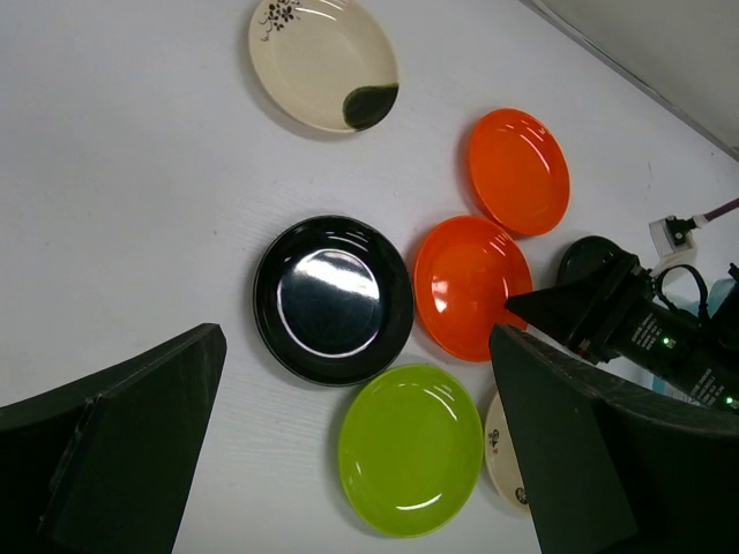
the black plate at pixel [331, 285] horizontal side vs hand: left
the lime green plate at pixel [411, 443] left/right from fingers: right by 42 millimetres
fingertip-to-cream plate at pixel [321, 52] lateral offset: left by 42 millimetres
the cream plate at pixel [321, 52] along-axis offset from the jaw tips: 366 millimetres
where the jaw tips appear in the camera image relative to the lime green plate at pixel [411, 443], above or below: above
